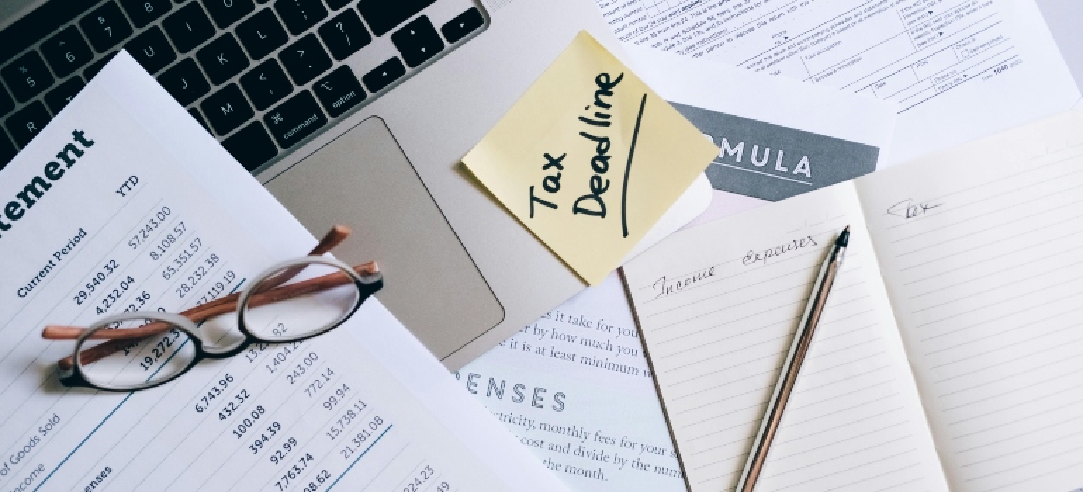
1. Please compute the straight-line distance between the eyeglass temple arm at (x=159, y=326) and the laptop trackpad at (x=393, y=234).
[a] 3.8 inches
[b] 2.0 inches
[a]
2. The eyeglass frame at (x=194, y=332) and the yellow sticky note at (x=590, y=159): distance?
[a] 6.7 inches
[b] 3.9 inches
[a]
3. what is distance of the eyeglass lens at (x=138, y=359) to the camera
[a] 17.0 inches
[b] 6.4 inches
[c] 27.7 inches
[d] 10.4 inches
[a]
4. Is the gap between the camera and the laptop trackpad at (x=393, y=234) smaller than 7 inches?
[a] Yes
[b] No
[b]
